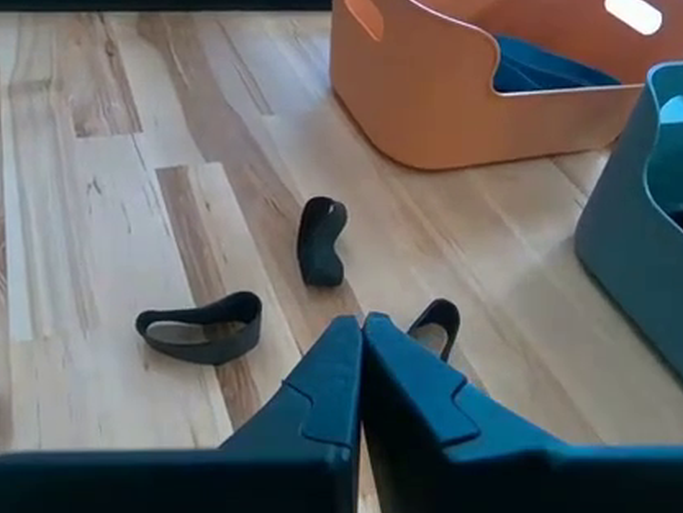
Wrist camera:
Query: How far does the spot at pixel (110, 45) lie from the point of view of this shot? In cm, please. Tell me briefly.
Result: Measured from the camera, the spot at pixel (110, 45) is 42.6 centimeters away.
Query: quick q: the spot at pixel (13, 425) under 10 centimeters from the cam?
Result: no
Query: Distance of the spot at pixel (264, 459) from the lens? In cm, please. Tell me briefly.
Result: From the viewpoint of this photo, the spot at pixel (264, 459) is 3.5 centimeters away.
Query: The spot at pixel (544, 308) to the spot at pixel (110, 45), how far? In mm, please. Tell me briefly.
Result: Straight-line distance, the spot at pixel (544, 308) to the spot at pixel (110, 45): 388 millimeters.
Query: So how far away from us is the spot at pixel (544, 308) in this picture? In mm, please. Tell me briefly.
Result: In camera coordinates, the spot at pixel (544, 308) has a depth of 331 millimeters.
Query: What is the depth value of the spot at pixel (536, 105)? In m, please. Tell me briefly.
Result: The spot at pixel (536, 105) is at a depth of 0.365 meters.
